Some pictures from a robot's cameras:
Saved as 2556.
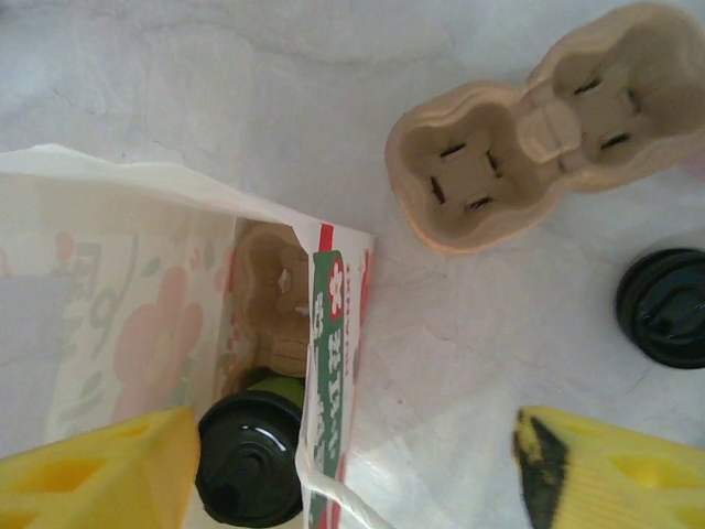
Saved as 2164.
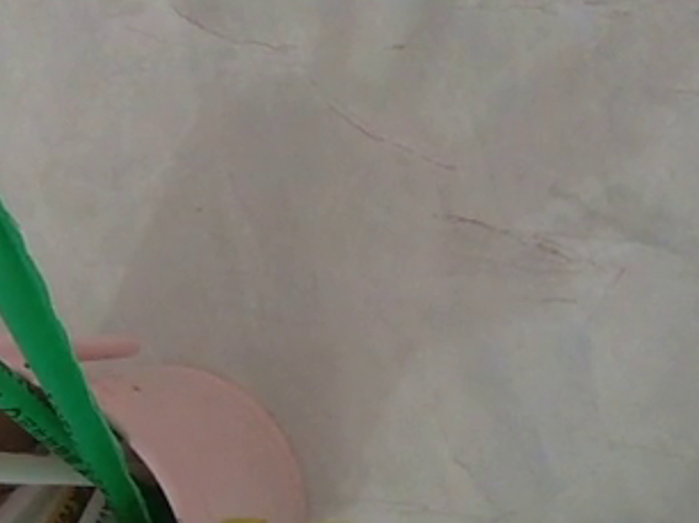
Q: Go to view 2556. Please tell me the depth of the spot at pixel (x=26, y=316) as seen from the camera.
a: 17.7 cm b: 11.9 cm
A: a
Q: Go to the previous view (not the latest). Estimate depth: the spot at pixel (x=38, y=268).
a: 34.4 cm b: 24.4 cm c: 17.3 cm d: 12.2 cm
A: c
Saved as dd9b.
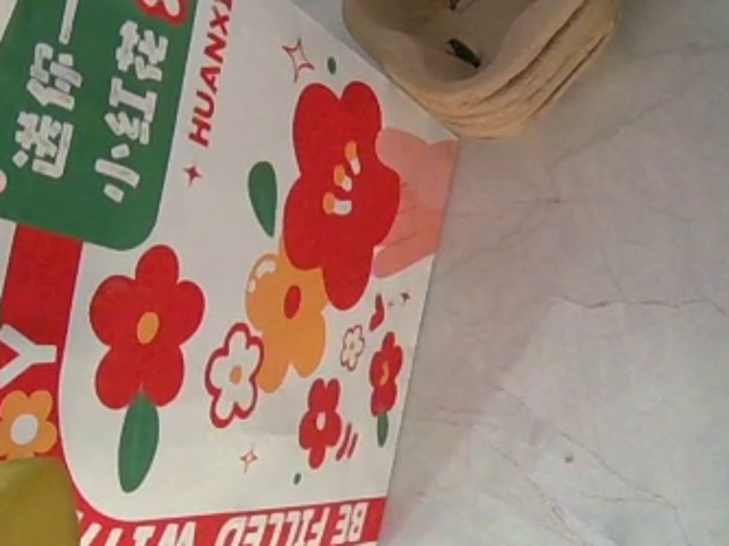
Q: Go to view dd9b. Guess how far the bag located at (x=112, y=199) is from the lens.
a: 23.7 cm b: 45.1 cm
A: a
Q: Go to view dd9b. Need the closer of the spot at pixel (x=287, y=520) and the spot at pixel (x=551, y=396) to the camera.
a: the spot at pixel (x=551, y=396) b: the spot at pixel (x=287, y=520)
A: b
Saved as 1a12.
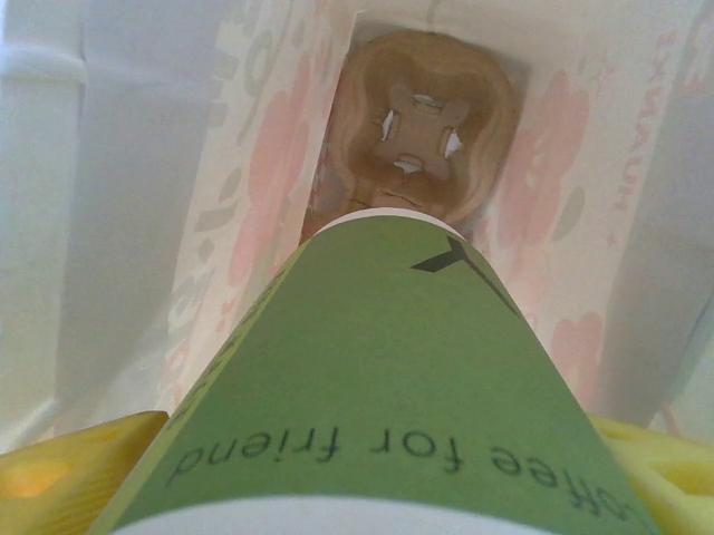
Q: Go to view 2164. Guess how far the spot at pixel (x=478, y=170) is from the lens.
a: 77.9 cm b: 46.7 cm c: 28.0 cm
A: c
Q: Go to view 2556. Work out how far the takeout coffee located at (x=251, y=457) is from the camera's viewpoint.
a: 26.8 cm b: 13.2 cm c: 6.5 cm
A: a
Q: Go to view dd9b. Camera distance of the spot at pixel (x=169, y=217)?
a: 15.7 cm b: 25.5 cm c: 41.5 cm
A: b
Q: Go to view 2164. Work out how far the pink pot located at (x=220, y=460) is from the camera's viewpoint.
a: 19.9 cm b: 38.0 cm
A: a
